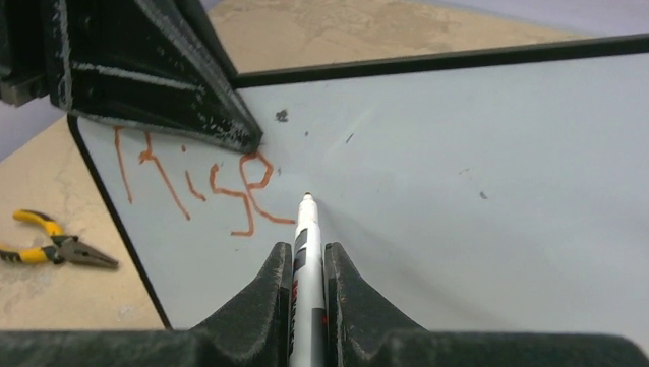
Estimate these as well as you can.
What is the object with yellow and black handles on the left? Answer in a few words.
A pair of pliers.

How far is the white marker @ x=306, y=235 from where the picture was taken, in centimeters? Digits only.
16

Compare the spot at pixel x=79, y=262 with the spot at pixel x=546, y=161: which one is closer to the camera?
spot at pixel x=546, y=161

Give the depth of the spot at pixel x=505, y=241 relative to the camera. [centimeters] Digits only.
19

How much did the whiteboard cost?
I can't tell what the whiteboard cost from a photo.

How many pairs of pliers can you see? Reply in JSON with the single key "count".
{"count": 1}

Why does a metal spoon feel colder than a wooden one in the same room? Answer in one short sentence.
Metal conducts heat away from your hand faster than wood does.

